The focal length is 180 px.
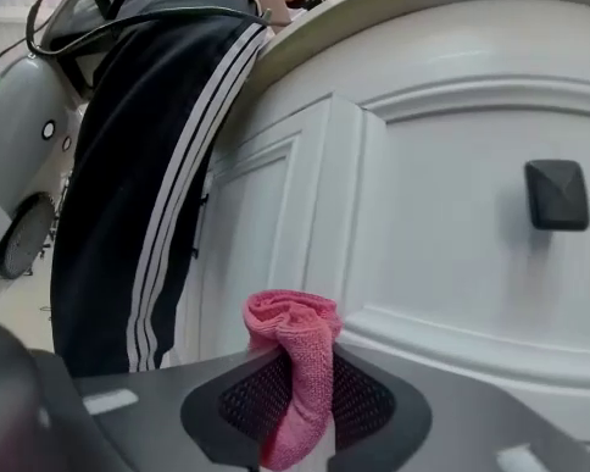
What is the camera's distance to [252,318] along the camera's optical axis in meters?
0.111

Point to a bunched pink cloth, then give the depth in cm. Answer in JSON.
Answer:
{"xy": [295, 361], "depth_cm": 8.0}

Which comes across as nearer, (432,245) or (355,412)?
(355,412)

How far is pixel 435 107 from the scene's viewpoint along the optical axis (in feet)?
0.272

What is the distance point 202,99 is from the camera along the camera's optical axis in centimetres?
16.0

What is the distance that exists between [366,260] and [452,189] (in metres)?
0.063

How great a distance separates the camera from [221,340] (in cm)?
23.3

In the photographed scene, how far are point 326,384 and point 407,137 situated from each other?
0.153m

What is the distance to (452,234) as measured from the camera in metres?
0.073

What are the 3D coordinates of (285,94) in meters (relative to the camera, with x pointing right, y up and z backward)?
(-0.015, 0.181, -0.210)

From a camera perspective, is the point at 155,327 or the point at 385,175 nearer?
the point at 385,175

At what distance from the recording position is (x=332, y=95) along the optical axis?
0.487 feet

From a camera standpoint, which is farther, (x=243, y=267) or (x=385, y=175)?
(x=243, y=267)

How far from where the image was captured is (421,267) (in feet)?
0.271

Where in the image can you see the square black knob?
[556, 194]

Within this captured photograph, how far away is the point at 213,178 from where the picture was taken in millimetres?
349

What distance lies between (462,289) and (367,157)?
0.318ft

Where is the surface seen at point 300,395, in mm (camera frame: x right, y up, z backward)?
(1, -86, -79)
